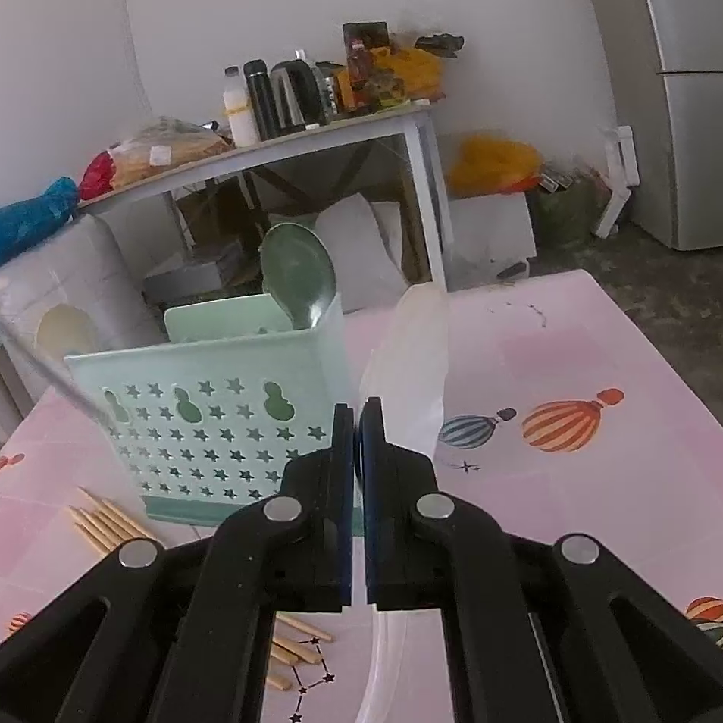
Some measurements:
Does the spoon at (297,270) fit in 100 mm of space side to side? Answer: yes
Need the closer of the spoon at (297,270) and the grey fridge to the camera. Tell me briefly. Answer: The spoon, I think.
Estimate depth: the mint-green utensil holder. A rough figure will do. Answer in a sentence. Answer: The camera is 242 mm from the mint-green utensil holder.
